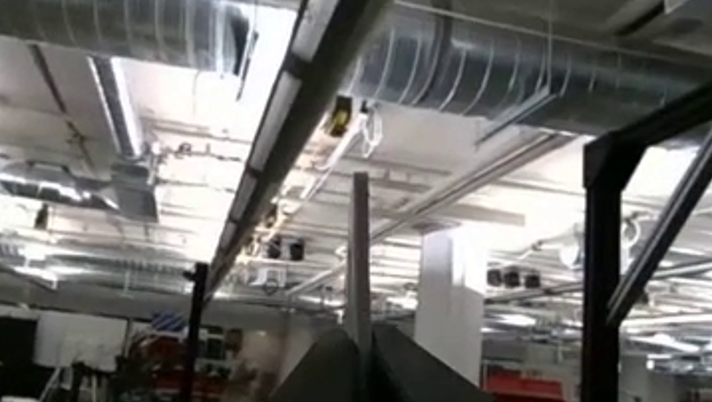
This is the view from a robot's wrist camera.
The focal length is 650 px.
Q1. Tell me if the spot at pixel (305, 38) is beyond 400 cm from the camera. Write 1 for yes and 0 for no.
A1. 0

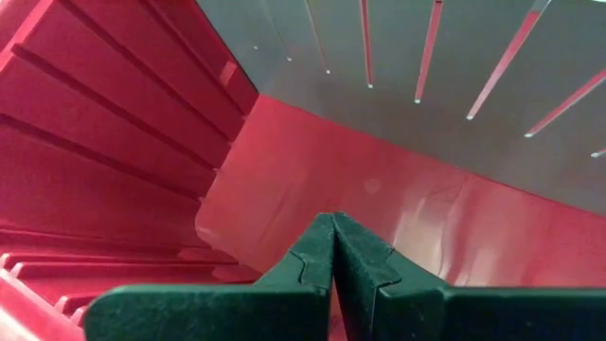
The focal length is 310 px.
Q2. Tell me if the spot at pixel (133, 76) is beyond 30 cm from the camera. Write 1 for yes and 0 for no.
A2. 0

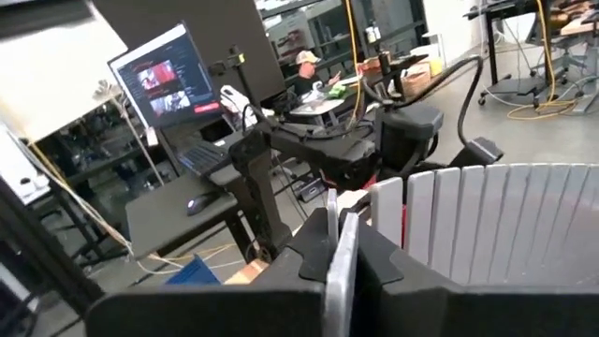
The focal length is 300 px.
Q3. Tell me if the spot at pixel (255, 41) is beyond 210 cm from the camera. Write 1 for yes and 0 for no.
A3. 1

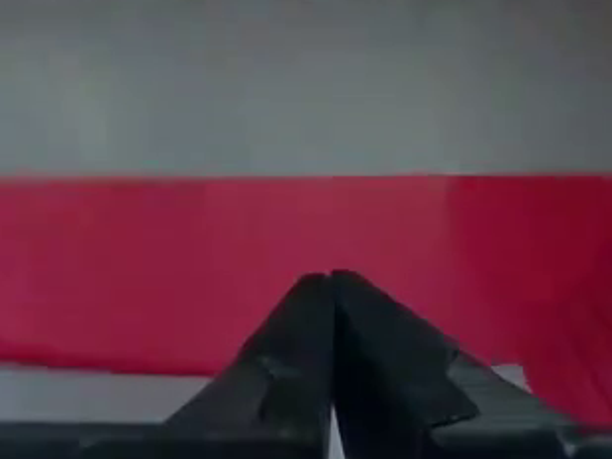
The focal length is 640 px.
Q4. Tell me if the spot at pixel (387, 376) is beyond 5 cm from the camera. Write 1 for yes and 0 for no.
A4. 1

